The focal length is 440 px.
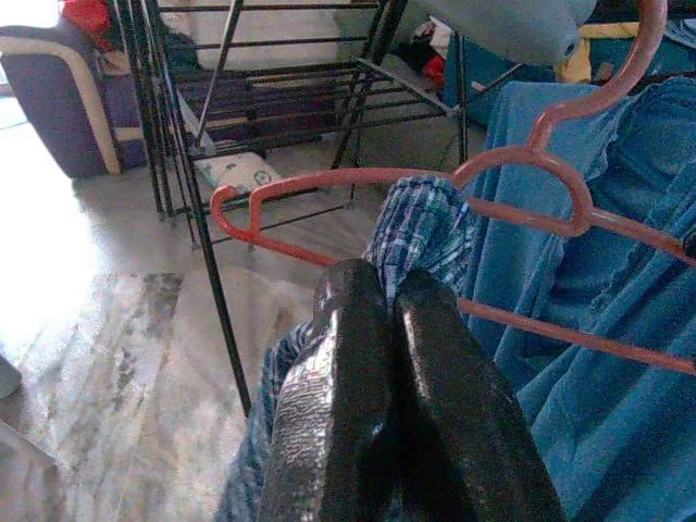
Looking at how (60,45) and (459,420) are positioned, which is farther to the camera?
(60,45)

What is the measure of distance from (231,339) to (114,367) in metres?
0.333

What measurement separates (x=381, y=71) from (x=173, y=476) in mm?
913

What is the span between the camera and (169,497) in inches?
29.30

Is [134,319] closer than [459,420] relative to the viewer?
No

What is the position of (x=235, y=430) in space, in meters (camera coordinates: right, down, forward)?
(-0.223, 0.320, 0.840)

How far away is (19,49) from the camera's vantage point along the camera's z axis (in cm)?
114.7

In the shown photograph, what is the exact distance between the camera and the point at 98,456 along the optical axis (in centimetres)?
78.0

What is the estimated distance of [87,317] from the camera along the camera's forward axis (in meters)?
0.990

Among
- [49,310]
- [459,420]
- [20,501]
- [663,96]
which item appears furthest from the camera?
[49,310]

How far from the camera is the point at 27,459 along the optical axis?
0.763 metres

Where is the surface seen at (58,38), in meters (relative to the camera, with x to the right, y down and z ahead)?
(-0.786, -0.597, 1.173)

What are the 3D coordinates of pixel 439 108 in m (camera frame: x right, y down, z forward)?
(0.169, -0.298, 0.856)

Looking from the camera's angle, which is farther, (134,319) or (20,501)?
(134,319)

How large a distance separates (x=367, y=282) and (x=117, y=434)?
2.947 feet

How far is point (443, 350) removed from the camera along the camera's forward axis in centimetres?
6.6

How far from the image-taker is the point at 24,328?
0.950m

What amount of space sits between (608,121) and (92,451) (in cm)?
91.3

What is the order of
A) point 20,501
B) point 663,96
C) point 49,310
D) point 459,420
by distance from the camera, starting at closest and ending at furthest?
point 459,420 → point 663,96 → point 20,501 → point 49,310

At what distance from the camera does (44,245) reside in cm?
114.4

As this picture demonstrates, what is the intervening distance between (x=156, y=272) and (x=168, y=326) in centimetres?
18.4

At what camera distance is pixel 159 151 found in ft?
3.315

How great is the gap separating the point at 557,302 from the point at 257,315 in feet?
2.479
